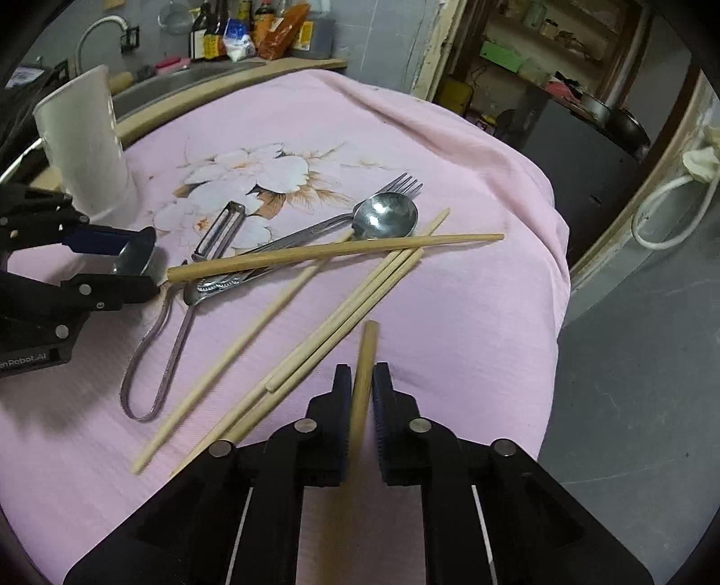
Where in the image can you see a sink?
(189, 76)

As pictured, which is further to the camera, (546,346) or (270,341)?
(546,346)

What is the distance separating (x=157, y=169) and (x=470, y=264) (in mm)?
293

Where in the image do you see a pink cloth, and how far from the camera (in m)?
(473, 315), 0.157 m

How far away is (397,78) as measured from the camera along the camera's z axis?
22.52 inches

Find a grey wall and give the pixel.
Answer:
(378,35)

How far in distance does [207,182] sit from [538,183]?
15.15 inches

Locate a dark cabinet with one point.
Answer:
(580, 134)

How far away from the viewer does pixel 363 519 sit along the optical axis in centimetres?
9.2

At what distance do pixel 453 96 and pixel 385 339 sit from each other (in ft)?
5.669

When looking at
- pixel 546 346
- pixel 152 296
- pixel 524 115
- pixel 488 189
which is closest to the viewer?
pixel 152 296

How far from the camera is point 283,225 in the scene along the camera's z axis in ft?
0.589

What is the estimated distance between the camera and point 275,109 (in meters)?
0.277

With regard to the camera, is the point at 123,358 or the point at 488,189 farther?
the point at 488,189

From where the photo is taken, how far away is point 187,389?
11.1 centimetres

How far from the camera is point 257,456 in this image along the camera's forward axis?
0.066 meters

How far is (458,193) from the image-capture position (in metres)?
0.234

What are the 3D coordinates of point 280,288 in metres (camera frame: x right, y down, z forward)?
(-0.043, -0.006, 0.150)

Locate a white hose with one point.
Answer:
(661, 245)

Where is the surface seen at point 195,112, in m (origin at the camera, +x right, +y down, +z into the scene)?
(-0.222, -0.258, 0.267)

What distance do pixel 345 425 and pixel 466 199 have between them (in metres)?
0.226

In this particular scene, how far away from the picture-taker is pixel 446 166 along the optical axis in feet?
0.853
